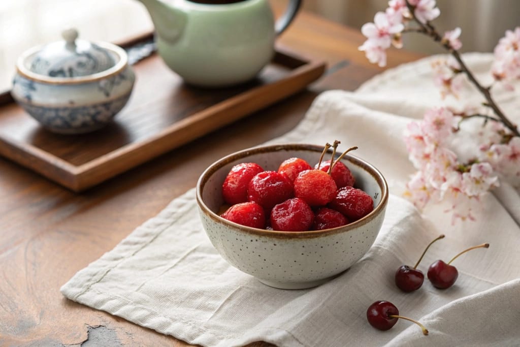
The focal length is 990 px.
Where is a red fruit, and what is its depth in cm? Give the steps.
Pixel: (387, 316)
Endpoints: (366, 310), (427, 329)
Size in pixels = sqrt((427 - 366)^2 + (329 - 310)^2) = 64 px
Actual size ≈ 4.3 cm
Distance = focal length * actual size / size in pixels = 990 * 4.3 / 64 = 66.5 cm
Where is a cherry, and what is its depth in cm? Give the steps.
Pixel: (316, 185)
Endpoints: (309, 204), (334, 141)
Size in pixels = sqrt((334 - 309)^2 + (204 - 141)^2) = 68 px
Actual size ≈ 4.8 cm
Distance = focal length * actual size / size in pixels = 990 * 4.8 / 68 = 69.9 cm
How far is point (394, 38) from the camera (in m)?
0.814
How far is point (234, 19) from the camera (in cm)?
96.2
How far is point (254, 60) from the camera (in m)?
0.994
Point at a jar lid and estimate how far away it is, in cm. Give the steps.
Pixel: (71, 58)
Endpoints: (32, 60), (112, 56)
Size in pixels = sqrt((112 - 32)^2 + (60 - 56)^2) = 80 px
Actual size ≈ 7.2 cm
Distance = focal length * actual size / size in pixels = 990 * 7.2 / 80 = 89.1 cm
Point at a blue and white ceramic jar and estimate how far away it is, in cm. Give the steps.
Pixel: (73, 84)
Endpoints: (12, 89), (134, 78)
Size in pixels = sqrt((134 - 12)^2 + (89 - 78)^2) = 122 px
Actual size ≈ 11.1 cm
Distance = focal length * actual size / size in pixels = 990 * 11.1 / 122 = 90.1 cm
